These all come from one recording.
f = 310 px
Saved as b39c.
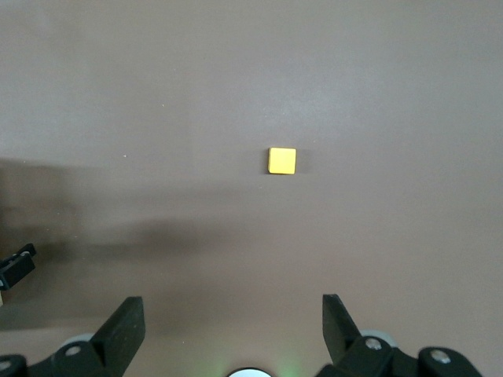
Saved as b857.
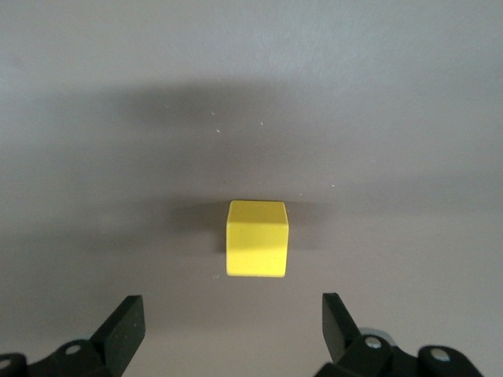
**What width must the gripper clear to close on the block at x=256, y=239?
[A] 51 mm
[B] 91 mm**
[A] 51 mm

